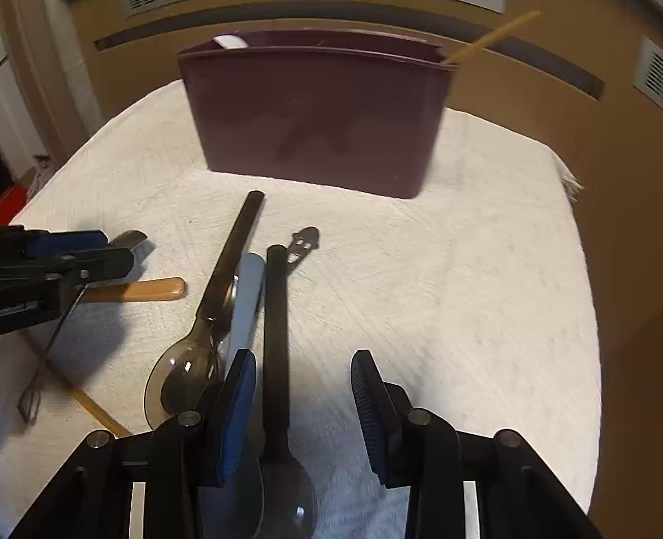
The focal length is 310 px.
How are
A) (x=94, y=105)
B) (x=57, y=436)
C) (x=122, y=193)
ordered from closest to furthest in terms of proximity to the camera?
(x=57, y=436)
(x=122, y=193)
(x=94, y=105)

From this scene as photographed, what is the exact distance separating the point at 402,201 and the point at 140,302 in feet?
0.625

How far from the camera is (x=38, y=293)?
0.084 metres

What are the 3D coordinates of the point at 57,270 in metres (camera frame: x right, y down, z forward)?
(-0.122, -0.001, 0.101)

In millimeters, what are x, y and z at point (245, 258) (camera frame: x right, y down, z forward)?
(-49, -6, 176)

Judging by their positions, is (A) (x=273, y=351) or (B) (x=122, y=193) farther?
(B) (x=122, y=193)

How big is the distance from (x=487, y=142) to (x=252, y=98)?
0.830 feet

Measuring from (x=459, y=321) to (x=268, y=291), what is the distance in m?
0.108

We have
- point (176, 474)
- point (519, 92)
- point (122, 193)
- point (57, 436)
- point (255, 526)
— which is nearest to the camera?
point (176, 474)

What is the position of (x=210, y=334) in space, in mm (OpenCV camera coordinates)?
(-60, 32, 145)

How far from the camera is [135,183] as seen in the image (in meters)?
0.234

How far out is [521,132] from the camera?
1.079ft

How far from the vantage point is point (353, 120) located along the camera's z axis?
0.183 m

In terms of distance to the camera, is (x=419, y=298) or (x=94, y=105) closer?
(x=419, y=298)

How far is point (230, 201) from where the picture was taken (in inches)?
8.58

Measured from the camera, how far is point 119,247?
0.153 metres

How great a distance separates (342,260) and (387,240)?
3.4 centimetres

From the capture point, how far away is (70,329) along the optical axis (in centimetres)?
14.7

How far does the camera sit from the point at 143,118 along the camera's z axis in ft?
1.031

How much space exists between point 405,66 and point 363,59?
0.079 ft

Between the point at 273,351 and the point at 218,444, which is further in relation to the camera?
the point at 273,351

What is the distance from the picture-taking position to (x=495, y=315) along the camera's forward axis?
0.550 ft

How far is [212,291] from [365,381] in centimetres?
10.3
